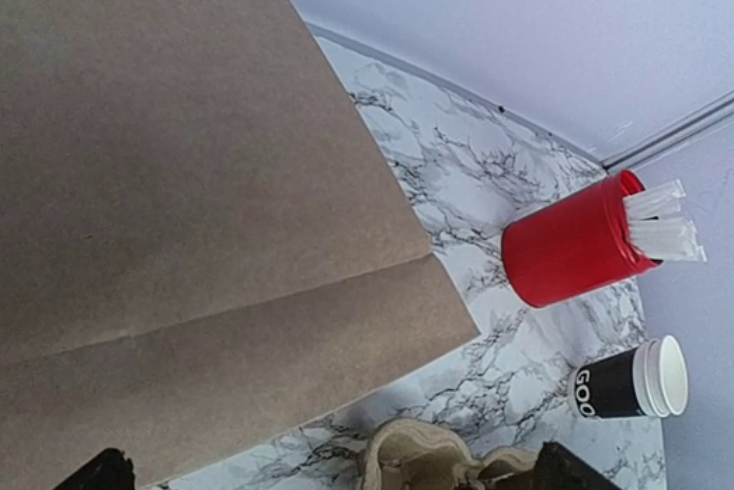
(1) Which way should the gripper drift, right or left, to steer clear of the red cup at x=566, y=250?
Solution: left
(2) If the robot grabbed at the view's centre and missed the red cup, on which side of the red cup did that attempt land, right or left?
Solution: left
